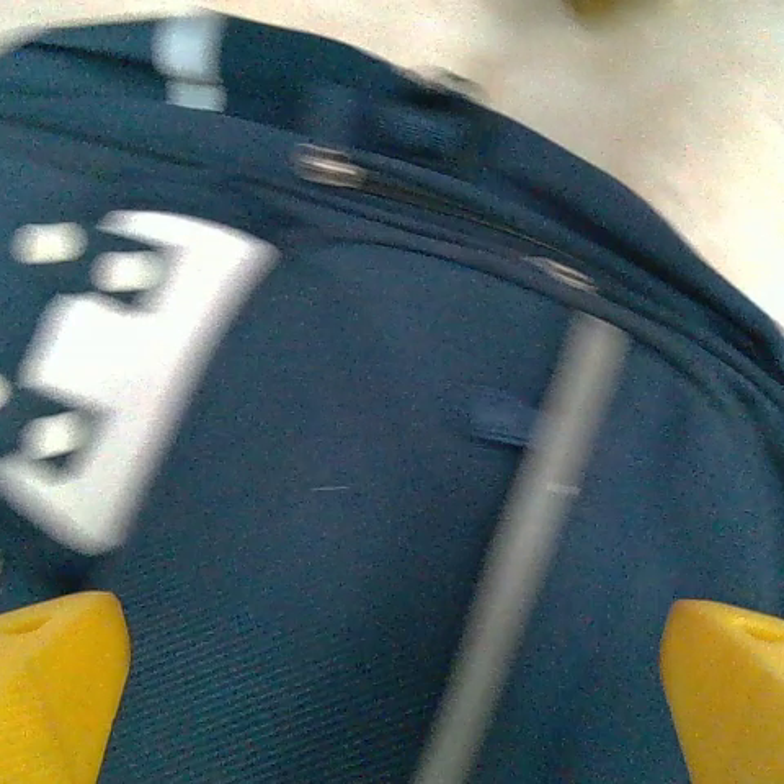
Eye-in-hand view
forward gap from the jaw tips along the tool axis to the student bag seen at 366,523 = 6.9 cm
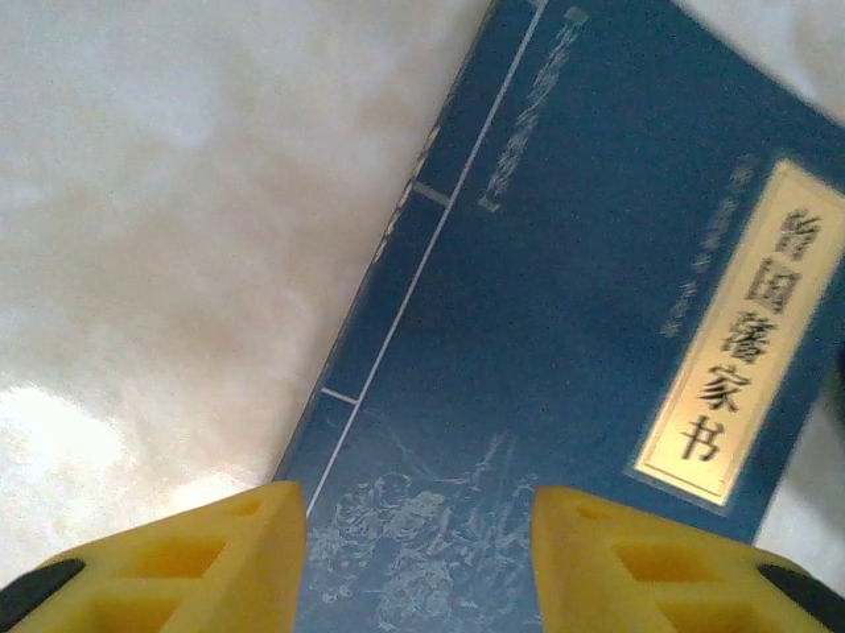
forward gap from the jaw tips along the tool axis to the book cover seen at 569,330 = 4.7 cm
